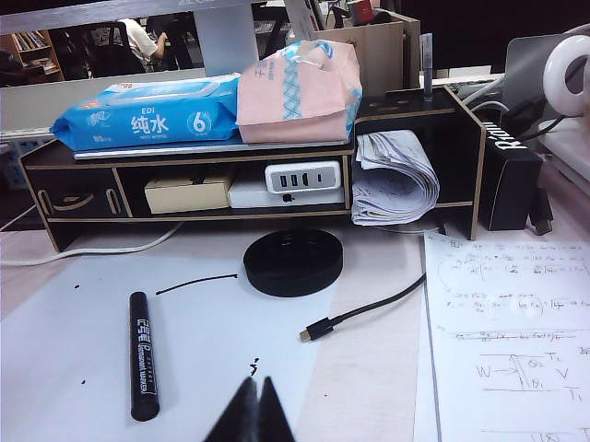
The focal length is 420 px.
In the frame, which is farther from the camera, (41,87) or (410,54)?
(41,87)

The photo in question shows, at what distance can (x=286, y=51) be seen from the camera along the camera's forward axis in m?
0.443

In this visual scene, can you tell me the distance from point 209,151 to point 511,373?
0.325 metres

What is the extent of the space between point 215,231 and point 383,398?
301 millimetres

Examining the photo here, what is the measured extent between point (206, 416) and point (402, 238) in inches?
10.65

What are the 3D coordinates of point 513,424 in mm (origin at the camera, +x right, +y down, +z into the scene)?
(128, 123, 252)

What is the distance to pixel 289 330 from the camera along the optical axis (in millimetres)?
345

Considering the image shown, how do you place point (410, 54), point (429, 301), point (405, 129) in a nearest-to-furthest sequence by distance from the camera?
point (429, 301) → point (405, 129) → point (410, 54)

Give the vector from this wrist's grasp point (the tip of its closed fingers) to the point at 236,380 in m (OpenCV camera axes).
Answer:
(-0.037, 0.079, 0.208)

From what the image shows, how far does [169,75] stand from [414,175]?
1.376 feet

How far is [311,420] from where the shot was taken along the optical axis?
26.9 centimetres

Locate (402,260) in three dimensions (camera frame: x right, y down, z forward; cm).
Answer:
(10.2, 4.0, 41.9)

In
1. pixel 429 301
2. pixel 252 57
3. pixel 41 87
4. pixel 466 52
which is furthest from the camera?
pixel 466 52

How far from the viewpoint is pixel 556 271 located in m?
0.379

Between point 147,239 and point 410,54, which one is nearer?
point 147,239

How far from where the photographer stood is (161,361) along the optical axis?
32.9 centimetres

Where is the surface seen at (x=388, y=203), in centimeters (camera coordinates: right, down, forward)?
(8.5, -1.5, 40.3)

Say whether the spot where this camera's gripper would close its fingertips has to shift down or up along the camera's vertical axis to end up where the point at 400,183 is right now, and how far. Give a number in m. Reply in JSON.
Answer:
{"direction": "up", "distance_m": 0.074}

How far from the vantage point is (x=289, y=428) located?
26.5 centimetres

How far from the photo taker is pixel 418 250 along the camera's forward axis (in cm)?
43.0

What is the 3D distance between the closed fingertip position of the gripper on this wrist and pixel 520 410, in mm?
233

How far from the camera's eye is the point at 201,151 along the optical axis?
42.7 cm

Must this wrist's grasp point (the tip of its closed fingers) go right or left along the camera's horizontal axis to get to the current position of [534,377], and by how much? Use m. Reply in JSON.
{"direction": "right", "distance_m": 0.165}

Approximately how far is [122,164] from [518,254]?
0.407 metres

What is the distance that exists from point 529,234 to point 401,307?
182 mm

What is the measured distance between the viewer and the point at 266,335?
1.124 ft
